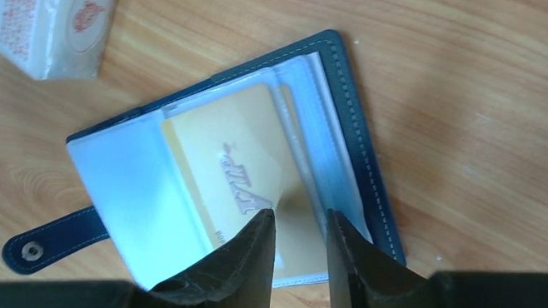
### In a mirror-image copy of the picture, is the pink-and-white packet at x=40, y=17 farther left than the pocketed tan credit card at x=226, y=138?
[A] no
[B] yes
[A]

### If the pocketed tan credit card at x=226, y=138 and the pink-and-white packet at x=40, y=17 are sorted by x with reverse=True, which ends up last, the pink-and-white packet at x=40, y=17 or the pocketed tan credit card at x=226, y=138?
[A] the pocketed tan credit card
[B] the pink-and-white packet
[B]

